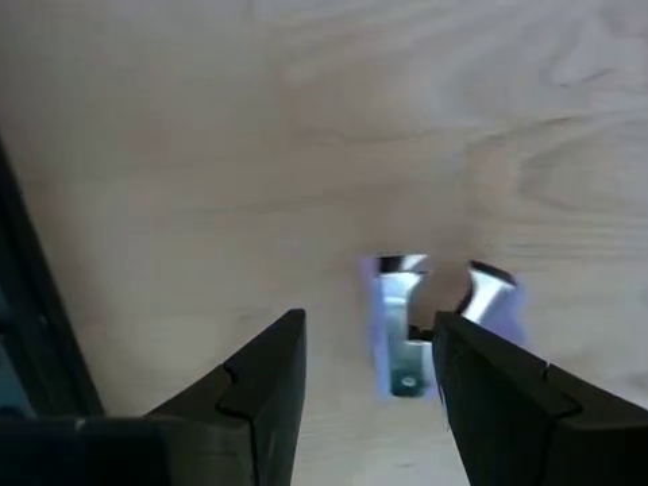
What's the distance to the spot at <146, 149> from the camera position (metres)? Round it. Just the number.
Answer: 0.13
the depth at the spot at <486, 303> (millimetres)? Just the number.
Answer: 128
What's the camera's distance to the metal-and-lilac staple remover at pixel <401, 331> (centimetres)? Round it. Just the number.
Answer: 14
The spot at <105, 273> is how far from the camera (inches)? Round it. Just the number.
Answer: 6
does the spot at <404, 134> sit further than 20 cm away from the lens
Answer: No
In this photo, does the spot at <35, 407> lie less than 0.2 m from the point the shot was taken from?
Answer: Yes
